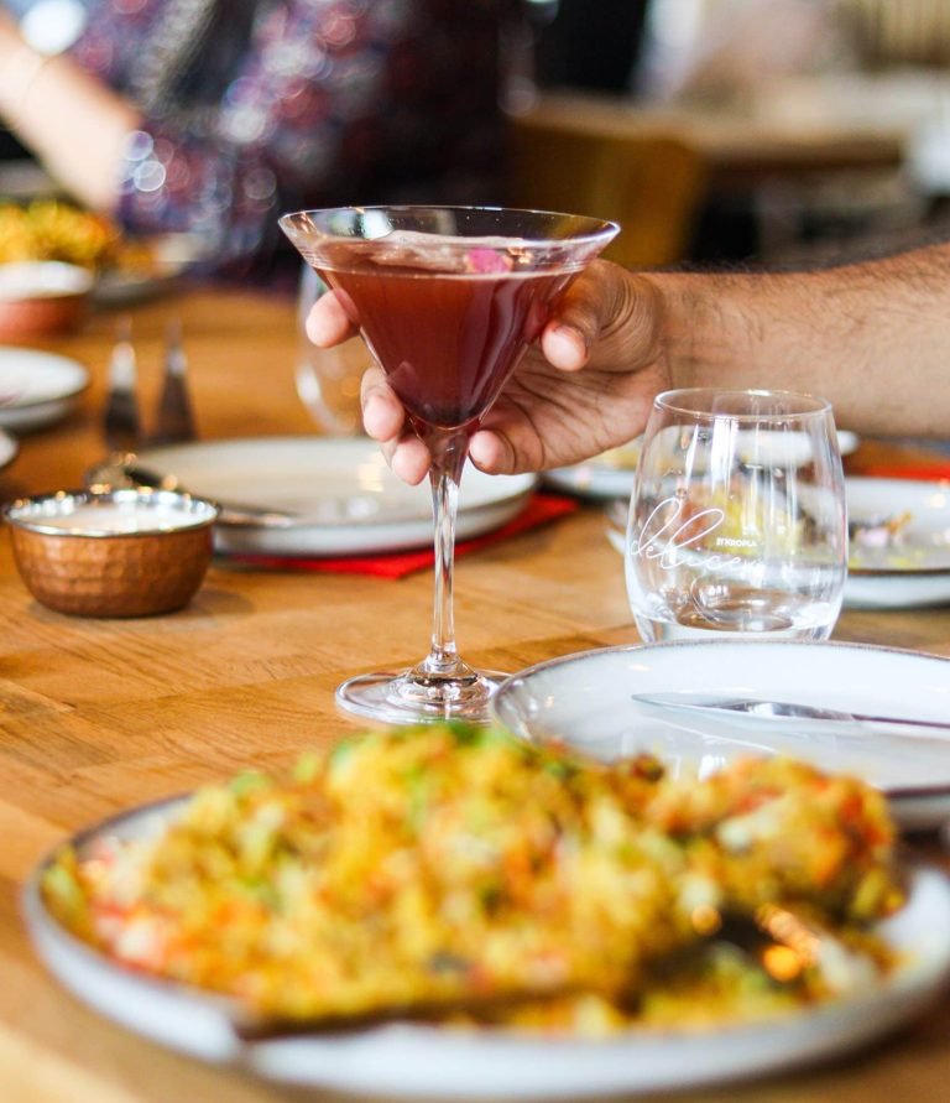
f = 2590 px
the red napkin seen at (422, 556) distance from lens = 124 cm
